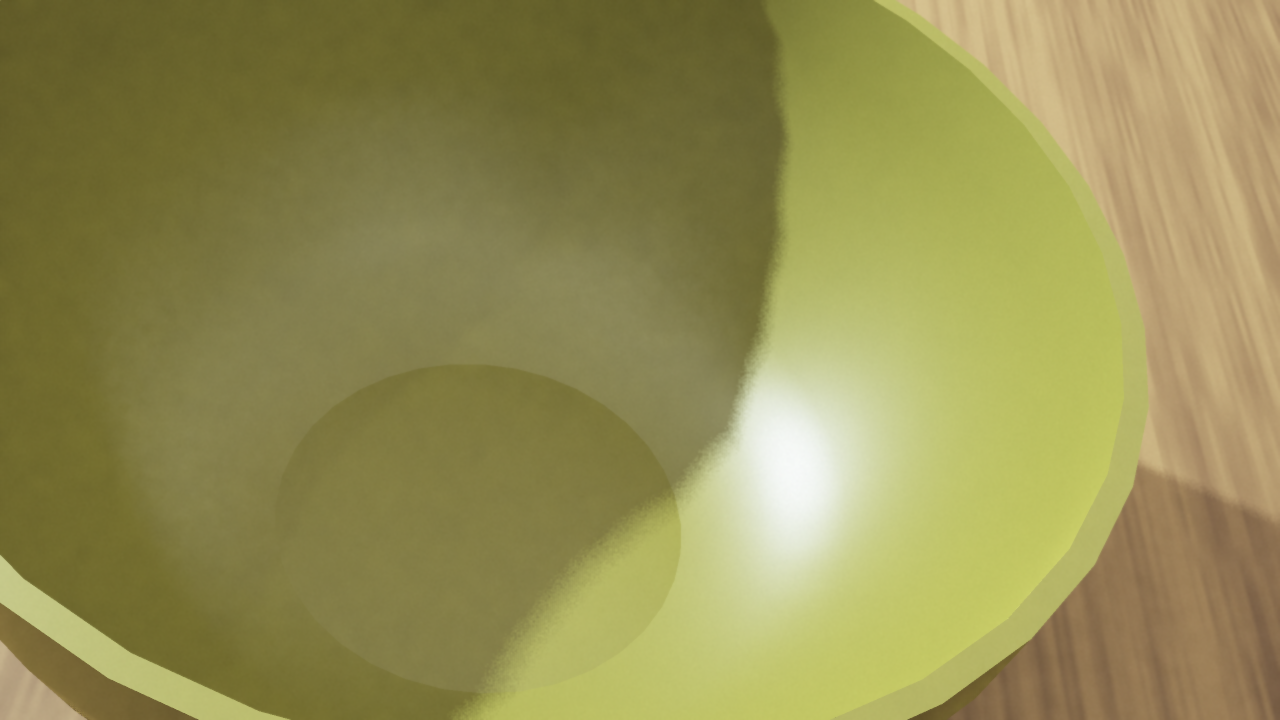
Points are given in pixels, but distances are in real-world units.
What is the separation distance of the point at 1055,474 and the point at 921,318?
0.147 ft

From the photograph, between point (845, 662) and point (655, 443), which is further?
point (655, 443)

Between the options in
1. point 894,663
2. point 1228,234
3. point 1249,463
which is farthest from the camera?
point 1228,234

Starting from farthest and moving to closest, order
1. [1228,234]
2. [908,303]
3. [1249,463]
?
[1228,234] → [1249,463] → [908,303]

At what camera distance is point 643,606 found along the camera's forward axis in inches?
8.80

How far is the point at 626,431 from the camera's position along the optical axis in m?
0.246

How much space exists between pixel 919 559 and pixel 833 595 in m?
0.014

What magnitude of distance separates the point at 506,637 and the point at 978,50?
7.61 inches

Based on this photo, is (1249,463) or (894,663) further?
(1249,463)

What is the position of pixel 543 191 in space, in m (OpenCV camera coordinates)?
(-0.016, -0.028, 0.257)

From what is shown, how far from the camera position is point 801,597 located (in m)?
0.219

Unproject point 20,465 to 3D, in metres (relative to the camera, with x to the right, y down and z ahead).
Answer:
(-0.078, 0.013, 0.193)

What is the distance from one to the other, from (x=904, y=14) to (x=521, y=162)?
0.223 feet

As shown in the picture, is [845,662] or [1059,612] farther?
[1059,612]

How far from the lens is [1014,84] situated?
33.8 centimetres

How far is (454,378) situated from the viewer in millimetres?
247

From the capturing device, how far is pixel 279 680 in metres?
0.203

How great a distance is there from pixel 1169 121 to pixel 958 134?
13.5cm

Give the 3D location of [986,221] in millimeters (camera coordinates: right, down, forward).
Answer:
(50, -20, 222)

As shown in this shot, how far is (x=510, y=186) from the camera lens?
0.840 ft

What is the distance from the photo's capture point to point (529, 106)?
0.831 ft

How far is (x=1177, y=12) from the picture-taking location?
371mm

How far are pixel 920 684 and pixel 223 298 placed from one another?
13.3 centimetres
